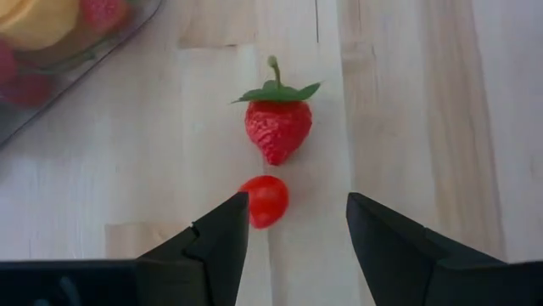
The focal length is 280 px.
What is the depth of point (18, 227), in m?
0.147
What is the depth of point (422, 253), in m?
0.061
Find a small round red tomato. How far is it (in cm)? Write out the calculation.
Position in the image: (266, 189)
Endpoints: (258, 176), (274, 222)
Size in the image = √((274 - 258)² + (222 - 176)²) = 49 px
Physical size ≈ 2.4 cm
Depth = focal length × physical size / size in the image = 280 × 2.4 / 49 = 13.7 cm
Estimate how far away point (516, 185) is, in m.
0.144
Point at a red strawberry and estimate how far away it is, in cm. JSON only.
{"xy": [108, 24], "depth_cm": 13.8}
